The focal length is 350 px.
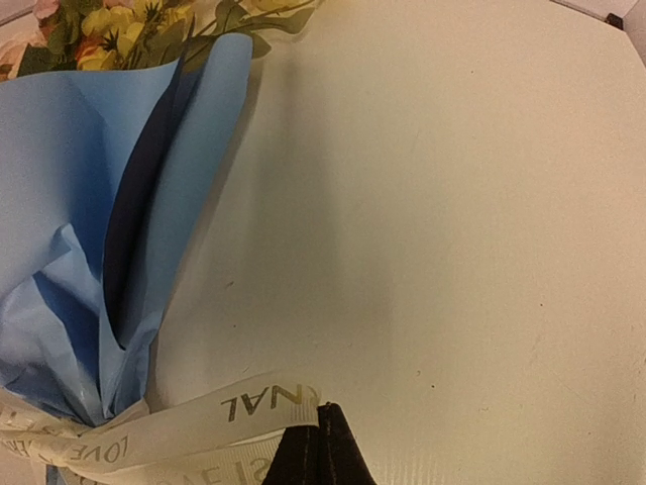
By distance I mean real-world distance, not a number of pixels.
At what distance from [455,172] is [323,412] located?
7.45 inches

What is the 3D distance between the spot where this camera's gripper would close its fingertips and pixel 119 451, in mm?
96

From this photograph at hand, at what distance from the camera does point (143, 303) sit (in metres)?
0.142

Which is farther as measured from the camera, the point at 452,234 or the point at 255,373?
the point at 452,234

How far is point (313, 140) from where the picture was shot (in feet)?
0.729

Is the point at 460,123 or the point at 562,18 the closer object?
the point at 460,123

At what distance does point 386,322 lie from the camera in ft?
0.637

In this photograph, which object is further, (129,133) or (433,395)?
(433,395)

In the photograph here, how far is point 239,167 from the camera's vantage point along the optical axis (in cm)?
21.6

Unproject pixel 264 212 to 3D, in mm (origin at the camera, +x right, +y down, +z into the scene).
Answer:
(-31, -18, 209)

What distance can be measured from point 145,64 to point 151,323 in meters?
0.174

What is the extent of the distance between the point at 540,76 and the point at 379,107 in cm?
17.4

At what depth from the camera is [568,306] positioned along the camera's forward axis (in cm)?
19.7

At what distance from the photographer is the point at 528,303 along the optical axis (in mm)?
198

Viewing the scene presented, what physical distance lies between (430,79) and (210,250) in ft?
0.671

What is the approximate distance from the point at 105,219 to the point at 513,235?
239mm

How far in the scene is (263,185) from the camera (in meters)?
0.214

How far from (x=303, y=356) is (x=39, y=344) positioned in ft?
0.464

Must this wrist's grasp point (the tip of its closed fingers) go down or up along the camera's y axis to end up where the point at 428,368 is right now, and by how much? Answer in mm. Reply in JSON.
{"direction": "down", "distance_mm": 22}

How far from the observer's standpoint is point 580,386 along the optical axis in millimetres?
182

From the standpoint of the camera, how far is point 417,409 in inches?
7.14

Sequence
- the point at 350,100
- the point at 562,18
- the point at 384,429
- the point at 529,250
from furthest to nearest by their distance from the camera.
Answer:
the point at 562,18 → the point at 350,100 → the point at 529,250 → the point at 384,429

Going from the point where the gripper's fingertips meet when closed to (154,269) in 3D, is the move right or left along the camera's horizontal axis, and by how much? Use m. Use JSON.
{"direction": "left", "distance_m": 0.074}

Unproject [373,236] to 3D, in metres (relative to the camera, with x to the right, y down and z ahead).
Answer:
(0.035, -0.004, 0.207)

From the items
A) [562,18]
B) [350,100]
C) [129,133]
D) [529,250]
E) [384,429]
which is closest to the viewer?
[129,133]

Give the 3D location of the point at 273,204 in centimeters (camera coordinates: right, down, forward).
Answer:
(-2.6, -2.3, 21.1)

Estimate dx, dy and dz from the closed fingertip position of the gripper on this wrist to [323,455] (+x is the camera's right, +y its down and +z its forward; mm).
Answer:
(-1, -4, -26)
